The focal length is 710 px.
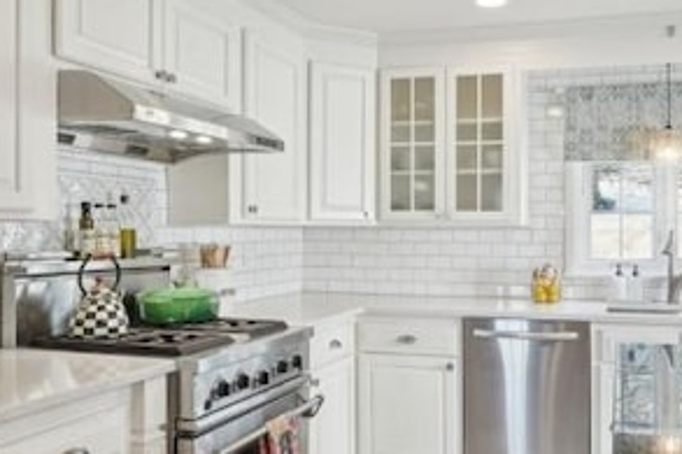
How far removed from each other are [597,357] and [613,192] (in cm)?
112

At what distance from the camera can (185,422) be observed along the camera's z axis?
2.13 meters

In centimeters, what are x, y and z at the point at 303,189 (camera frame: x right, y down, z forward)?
(-17, -19, 376)

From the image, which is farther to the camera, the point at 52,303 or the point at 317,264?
the point at 317,264

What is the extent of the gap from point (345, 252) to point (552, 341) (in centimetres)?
150

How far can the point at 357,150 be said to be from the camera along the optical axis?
394 cm

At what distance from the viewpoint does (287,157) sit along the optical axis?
3.65 metres

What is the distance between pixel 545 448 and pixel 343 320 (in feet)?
3.81

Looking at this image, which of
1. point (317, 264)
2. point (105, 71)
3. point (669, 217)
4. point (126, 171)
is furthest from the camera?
point (317, 264)

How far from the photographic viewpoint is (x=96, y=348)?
2.33 m

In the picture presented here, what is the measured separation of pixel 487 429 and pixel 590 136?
1714 millimetres

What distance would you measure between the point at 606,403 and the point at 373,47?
228 centimetres

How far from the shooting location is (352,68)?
397 centimetres

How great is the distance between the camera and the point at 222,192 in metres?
3.23

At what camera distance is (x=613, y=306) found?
3.40 m

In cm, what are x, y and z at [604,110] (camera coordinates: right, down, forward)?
(148, -65, 379)

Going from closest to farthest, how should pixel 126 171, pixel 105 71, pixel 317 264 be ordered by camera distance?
pixel 105 71 → pixel 126 171 → pixel 317 264

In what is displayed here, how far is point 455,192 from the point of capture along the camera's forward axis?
387cm

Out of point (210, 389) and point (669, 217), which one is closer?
point (210, 389)

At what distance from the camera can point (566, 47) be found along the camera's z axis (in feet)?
11.9

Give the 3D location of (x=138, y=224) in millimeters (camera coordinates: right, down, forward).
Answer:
(-803, -2, 3121)

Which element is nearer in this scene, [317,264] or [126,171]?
[126,171]

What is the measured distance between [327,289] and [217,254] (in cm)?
108
